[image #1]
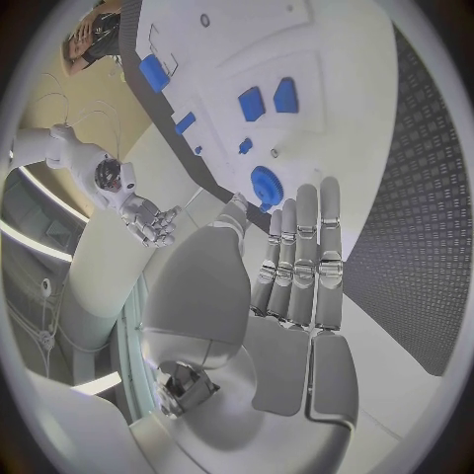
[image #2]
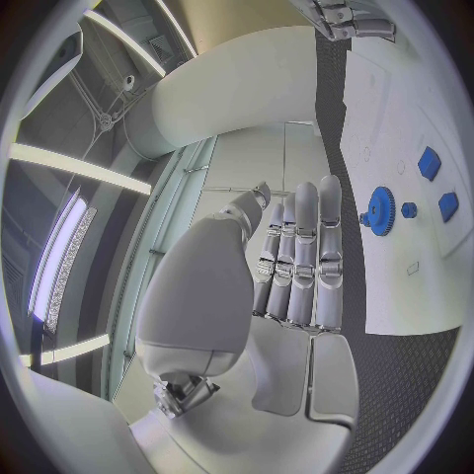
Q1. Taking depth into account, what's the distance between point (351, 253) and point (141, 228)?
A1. 71.1 inches.

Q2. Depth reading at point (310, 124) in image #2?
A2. 49.9 inches.

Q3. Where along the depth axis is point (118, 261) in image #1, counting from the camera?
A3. 39.6 inches.

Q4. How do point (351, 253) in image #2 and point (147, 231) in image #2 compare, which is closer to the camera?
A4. Point (351, 253) in image #2.

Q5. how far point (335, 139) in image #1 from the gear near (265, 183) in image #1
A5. 4.5 inches.

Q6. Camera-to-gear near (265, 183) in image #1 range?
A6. 7.4 inches.

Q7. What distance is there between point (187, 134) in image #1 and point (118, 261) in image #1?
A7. 53.2 inches.

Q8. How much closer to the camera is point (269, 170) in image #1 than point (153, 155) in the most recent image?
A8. 56.3 inches.

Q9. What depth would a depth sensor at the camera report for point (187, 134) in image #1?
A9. 10.6 inches.

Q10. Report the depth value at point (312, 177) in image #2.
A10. 43.6 inches.

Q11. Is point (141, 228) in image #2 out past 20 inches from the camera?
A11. Yep.

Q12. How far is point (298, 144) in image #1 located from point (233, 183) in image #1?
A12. 7.9 inches.

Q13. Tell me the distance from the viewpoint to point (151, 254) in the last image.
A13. 60.3 inches.

